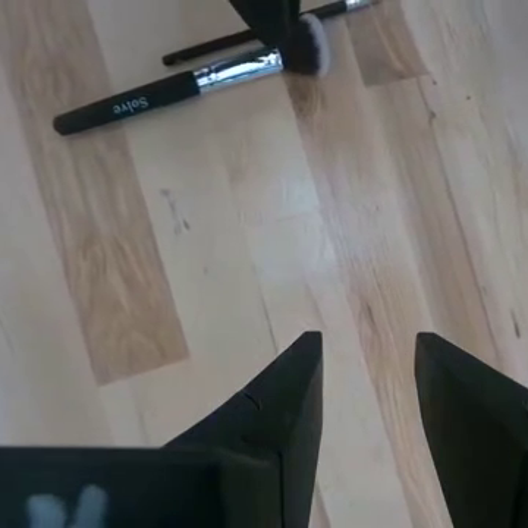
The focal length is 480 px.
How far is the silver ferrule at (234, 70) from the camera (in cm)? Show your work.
True size ≈ 4.6 cm
Endpoints: (197, 81), (281, 57)
Apparent size = √((281 - 197)² + (81 - 57)²) = 87 px
Depth = focal length · true size / apparent size = 480 · 4.6 / 87 = 25.4 cm
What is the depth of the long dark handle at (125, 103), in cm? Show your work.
True size ≈ 7.1 cm
Endpoints: (55, 126), (195, 82)
Apparent size = √((195 - 55)² + (126 - 82)²) = 147 px
Depth = focal length · true size / apparent size = 480 · 7.1 / 147 = 23.2 cm
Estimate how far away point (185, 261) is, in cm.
24.2
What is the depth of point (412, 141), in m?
0.270
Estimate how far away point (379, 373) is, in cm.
26.1
